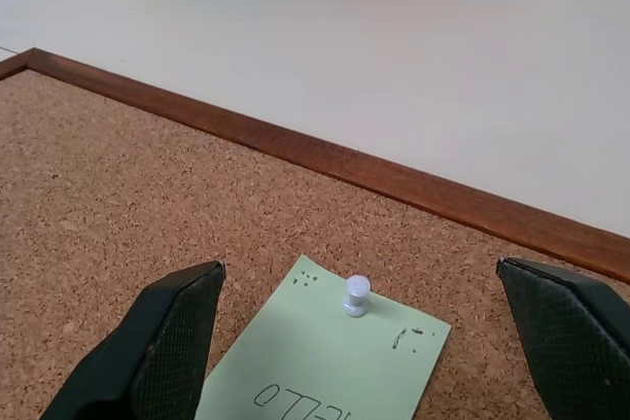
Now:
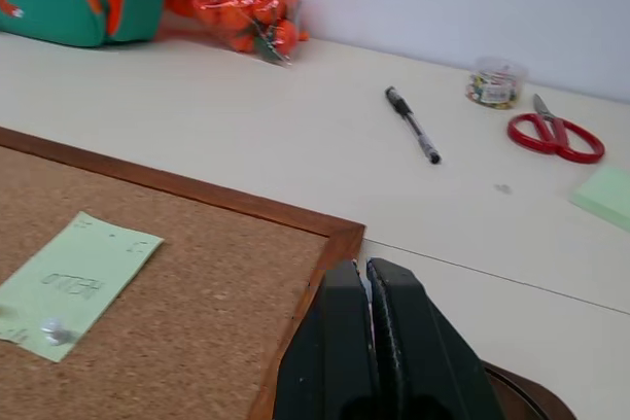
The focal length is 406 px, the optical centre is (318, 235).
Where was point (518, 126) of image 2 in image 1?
out of view
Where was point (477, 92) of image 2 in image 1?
out of view
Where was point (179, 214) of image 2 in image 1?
[458, 259]
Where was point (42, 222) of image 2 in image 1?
[238, 261]
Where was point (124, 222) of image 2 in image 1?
[366, 270]
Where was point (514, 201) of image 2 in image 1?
out of view
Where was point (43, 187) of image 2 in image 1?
[231, 191]
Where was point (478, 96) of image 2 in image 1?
out of view
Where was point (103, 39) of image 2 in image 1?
out of view
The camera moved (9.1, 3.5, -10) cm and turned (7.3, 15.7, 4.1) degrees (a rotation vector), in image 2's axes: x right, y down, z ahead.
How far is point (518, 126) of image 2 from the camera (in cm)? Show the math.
Same point in image 1: out of view, so can't triangulate
Depth: about 41.9 cm
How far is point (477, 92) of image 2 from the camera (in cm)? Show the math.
Same point in image 1: out of view, so can't triangulate
Depth: about 45.8 cm
